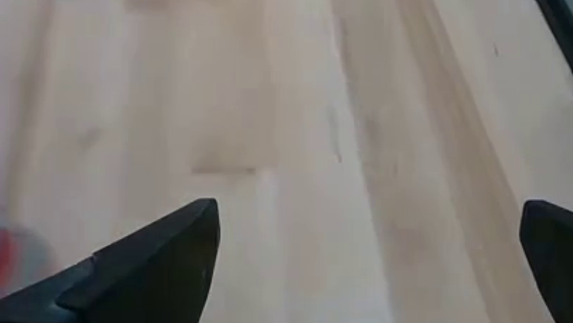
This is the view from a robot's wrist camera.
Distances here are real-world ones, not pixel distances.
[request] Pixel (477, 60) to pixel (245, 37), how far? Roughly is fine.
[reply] About 146 mm apart.
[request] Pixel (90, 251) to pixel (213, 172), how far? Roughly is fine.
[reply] About 69 mm apart.
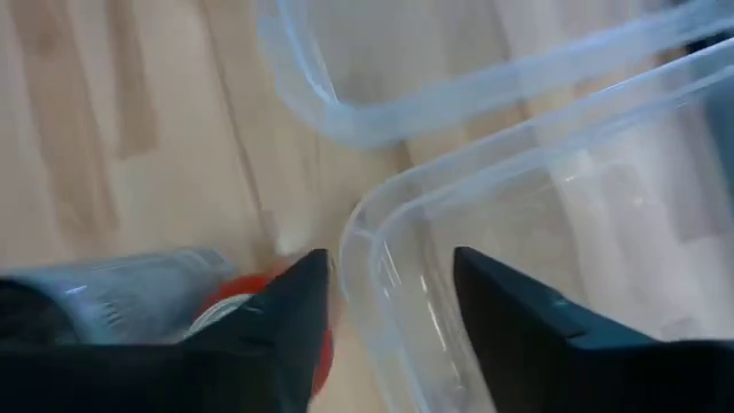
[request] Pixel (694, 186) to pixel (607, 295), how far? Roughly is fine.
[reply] About 109 mm apart.
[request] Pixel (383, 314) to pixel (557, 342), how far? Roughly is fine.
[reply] About 221 mm apart.
